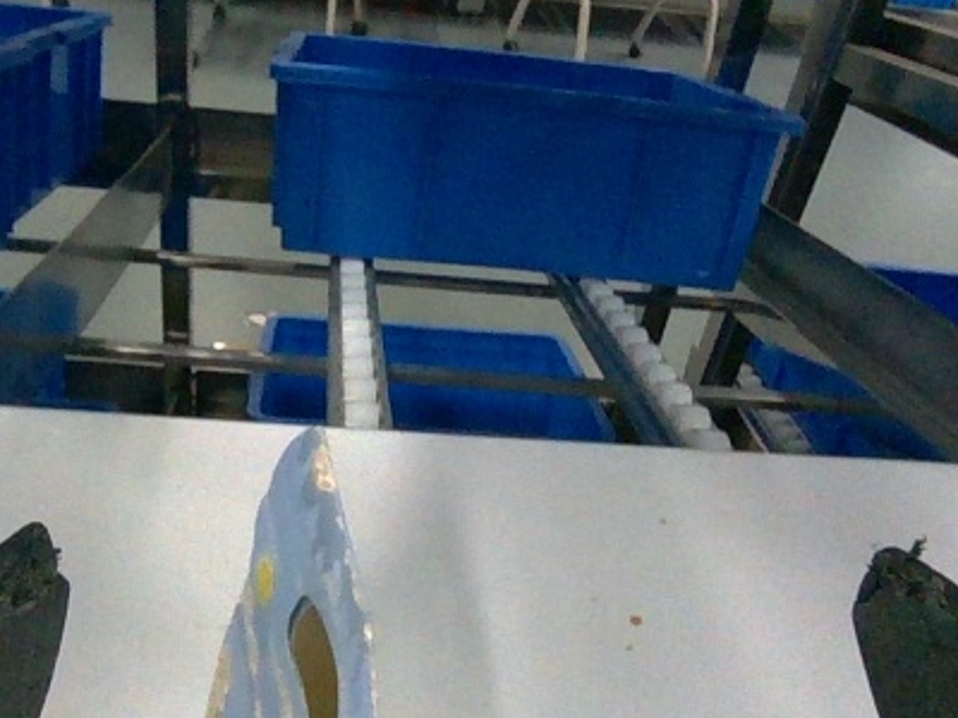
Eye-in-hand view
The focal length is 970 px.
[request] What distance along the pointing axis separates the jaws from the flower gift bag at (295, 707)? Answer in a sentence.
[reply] The along-axis distance from the fingertips to the flower gift bag at (295, 707) works out to 6.6 centimetres.
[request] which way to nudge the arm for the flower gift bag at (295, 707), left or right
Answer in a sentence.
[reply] In this image, the flower gift bag at (295, 707) sits on the gripper's left.
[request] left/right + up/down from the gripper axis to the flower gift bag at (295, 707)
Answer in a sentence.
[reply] In the gripper's own frame, pointing the fingers straight at the flower gift bag at (295, 707) calls for a shift of 2.8 centimetres to the left and 10.4 centimetres down.
